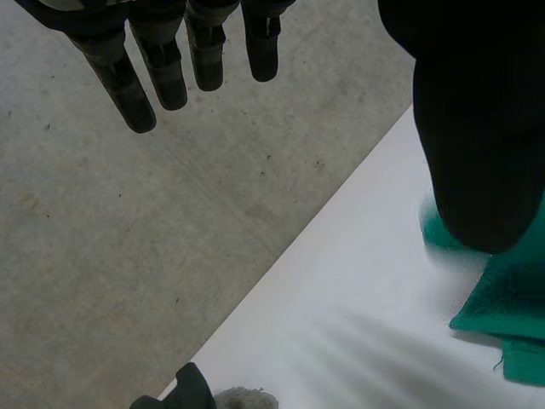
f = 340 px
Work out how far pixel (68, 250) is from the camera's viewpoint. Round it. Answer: 0.60m
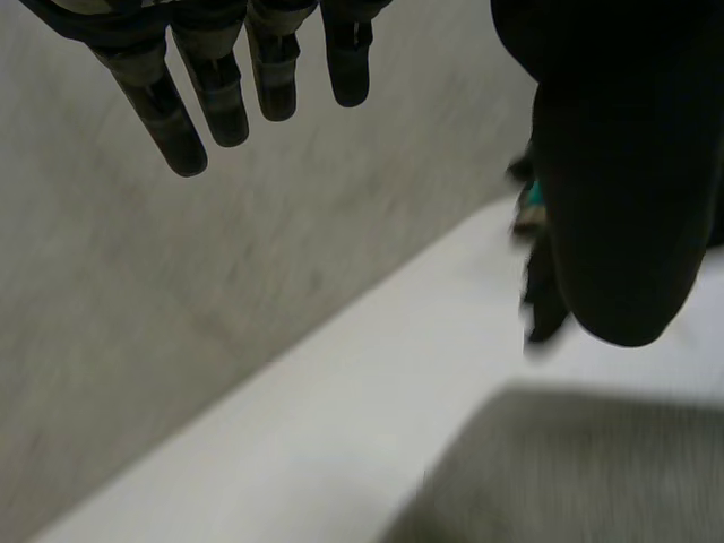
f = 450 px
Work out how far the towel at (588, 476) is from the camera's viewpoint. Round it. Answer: 0.27m
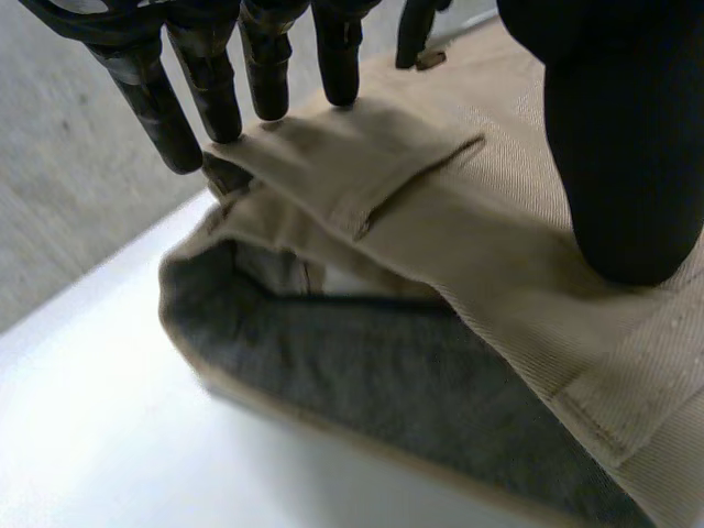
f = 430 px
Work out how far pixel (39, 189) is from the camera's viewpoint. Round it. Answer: 0.50m
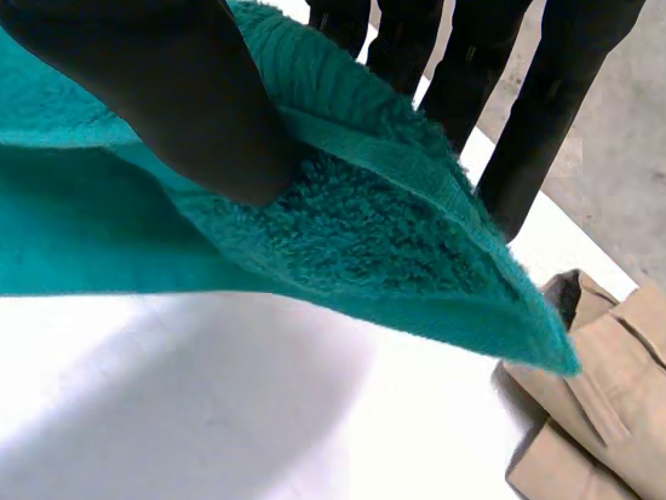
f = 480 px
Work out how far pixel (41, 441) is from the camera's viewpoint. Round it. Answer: 0.16m
